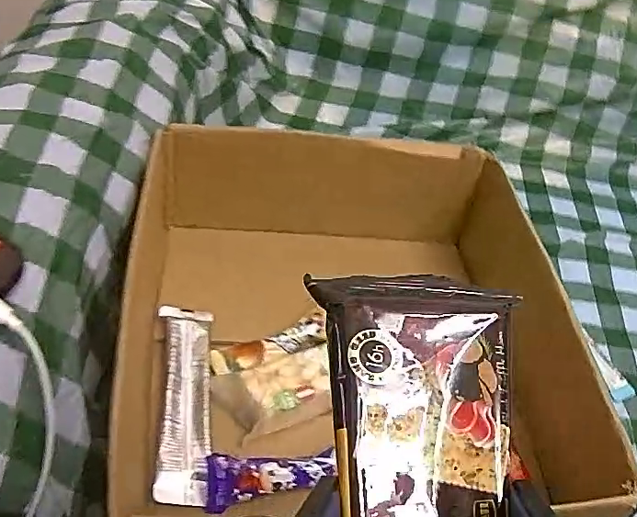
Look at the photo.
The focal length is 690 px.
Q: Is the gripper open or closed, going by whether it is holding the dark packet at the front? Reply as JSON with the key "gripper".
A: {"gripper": "closed"}
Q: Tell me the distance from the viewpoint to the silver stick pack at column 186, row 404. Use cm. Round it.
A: 45 centimetres
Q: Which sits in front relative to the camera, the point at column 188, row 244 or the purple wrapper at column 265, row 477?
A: The purple wrapper at column 265, row 477
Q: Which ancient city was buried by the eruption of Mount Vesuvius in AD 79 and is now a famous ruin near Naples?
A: Pompeii
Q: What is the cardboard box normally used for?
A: Holding or shipping things
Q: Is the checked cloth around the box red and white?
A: No, it's green and white.
